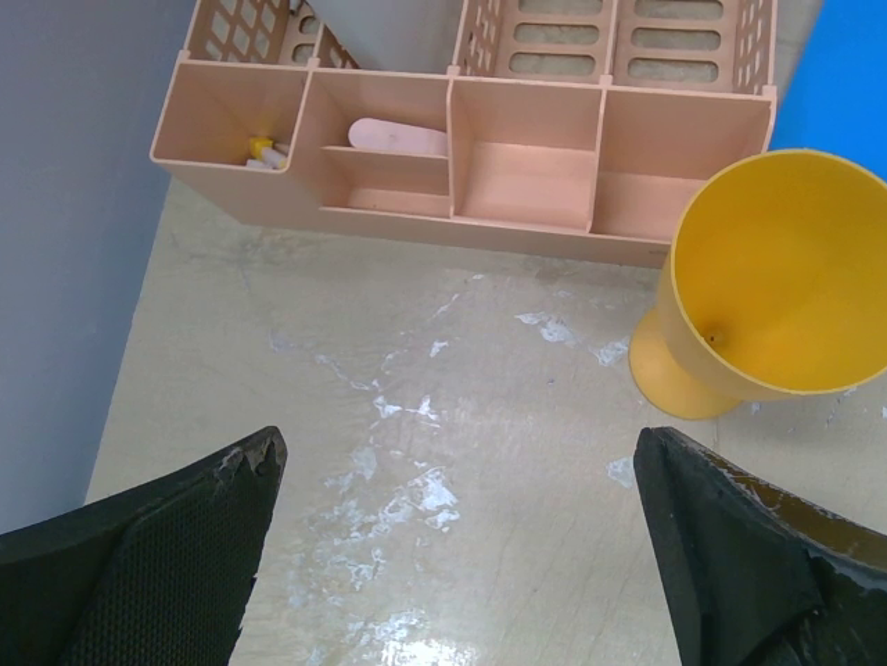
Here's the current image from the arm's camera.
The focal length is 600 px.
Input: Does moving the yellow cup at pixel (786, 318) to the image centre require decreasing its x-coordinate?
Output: yes
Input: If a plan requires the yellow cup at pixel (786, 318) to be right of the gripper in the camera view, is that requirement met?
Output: yes
